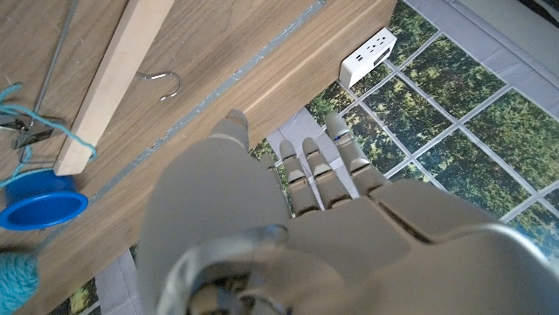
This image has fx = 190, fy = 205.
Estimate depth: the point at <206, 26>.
roughly 251 mm
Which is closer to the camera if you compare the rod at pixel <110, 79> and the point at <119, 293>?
the rod at pixel <110, 79>
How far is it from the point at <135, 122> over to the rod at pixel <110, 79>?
roughly 78 mm
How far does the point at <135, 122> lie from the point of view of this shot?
roughly 297 mm
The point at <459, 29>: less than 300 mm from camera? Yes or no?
no
